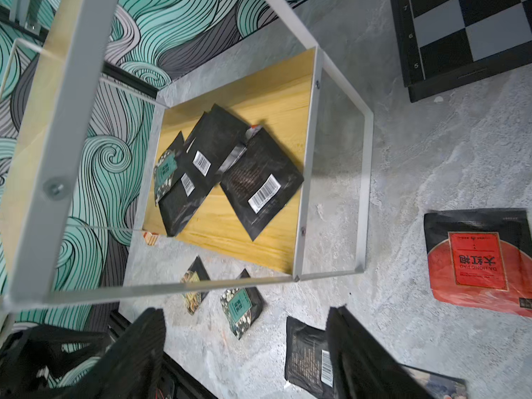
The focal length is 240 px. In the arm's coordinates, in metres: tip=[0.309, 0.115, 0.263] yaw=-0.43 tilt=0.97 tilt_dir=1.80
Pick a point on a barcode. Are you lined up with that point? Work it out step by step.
Barcode: pixel (263, 195)
Going straight down, the gripper lands at: (389, 273)
Error right in the image ≈ -0.064 m
Error up in the image ≈ 0.072 m
Image right, in the arm's axes = (cos(yaw), sin(yaw)) = (cos(-0.43), sin(-0.43)) = (0.909, -0.417)
Image up, in the arm's axes = (-sin(yaw), cos(yaw)) = (0.417, 0.909)
Move = error right × image right + error up × image up = -0.064 × (0.909, -0.417) + 0.072 × (0.417, 0.909) = (-0.028, 0.092) m
Target = tip + move = (0.309, 0.115) + (-0.028, 0.092) = (0.281, 0.207) m
Distance to move = √((-0.028)² + 0.092²) = 0.096 m
Lined up (within 0.02 m)? 0.096 ≥ 0.02, so no
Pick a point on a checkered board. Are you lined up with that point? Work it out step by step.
Checkered board: pixel (464, 18)
Going straight down, the gripper lands at: (389, 273)
Error right in the image ≈ 0.106 m
Error up in the image ≈ 0.246 m
Image right, in the arm's axes = (cos(yaw), sin(yaw)) = (cos(-0.43), sin(-0.43)) = (0.909, -0.417)
Image up, in the arm's axes = (-sin(yaw), cos(yaw)) = (0.417, 0.909)
Move = error right × image right + error up × image up = 0.106 × (0.909, -0.417) + 0.246 × (0.417, 0.909) = (0.199, 0.179) m
Target = tip + move = (0.309, 0.115) + (0.199, 0.179) = (0.508, 0.294) m
Distance to move = √(0.199² + 0.179²) = 0.268 m
Lined up (within 0.02 m)? 0.268 ≥ 0.02, so no
